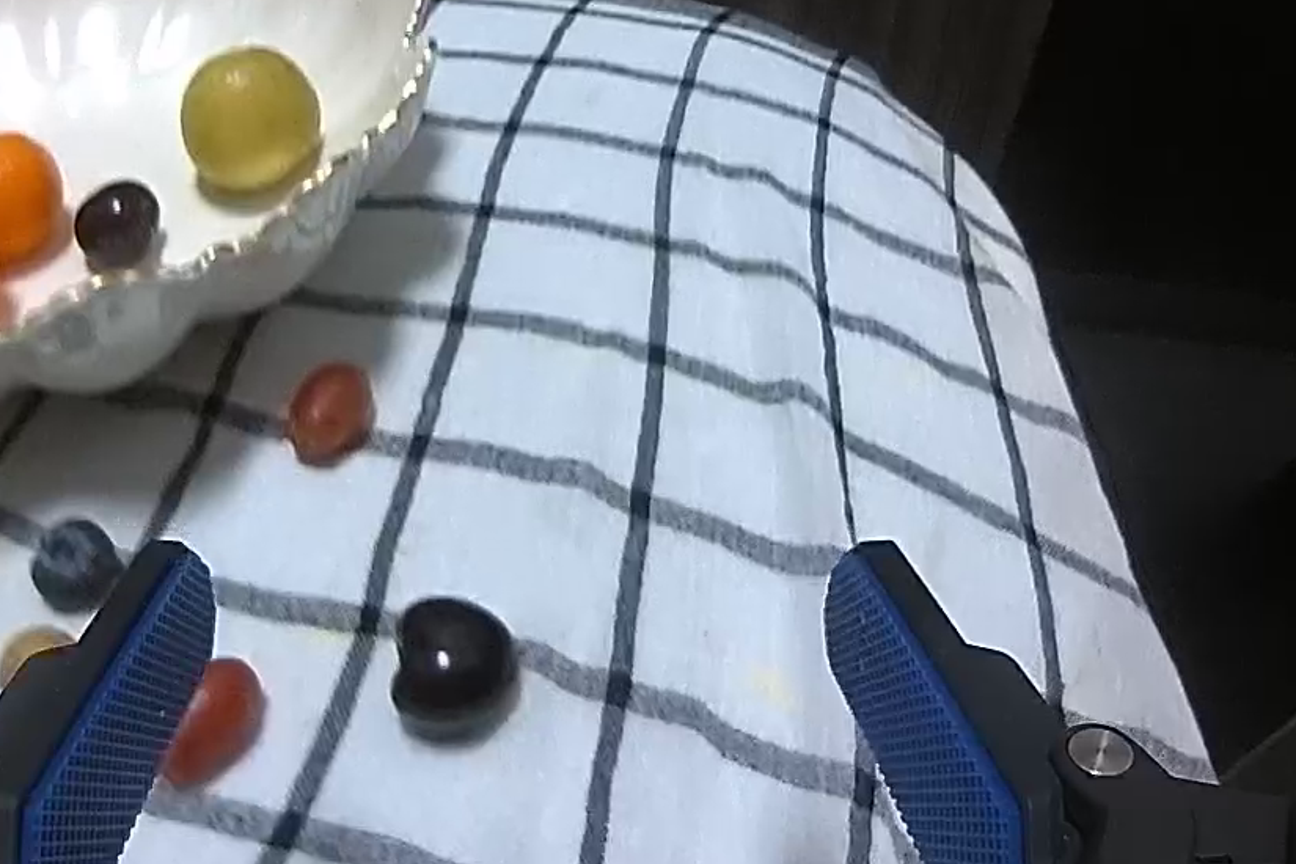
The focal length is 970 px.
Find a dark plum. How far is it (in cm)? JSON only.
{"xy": [453, 663], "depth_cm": 17.9}
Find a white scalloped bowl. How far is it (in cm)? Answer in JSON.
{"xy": [36, 373], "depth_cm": 20.4}
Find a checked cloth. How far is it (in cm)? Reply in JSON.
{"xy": [665, 302], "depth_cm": 29.1}
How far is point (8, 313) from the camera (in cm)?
26.7
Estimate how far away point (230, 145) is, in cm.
29.6
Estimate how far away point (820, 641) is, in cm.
19.8
